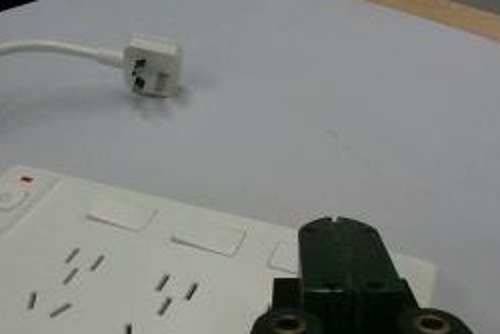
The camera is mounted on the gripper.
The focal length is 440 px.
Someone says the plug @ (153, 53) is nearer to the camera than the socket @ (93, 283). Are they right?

no

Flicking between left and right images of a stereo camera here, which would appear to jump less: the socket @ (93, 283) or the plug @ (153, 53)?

the plug

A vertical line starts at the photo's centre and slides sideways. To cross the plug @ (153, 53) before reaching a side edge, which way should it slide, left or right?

left

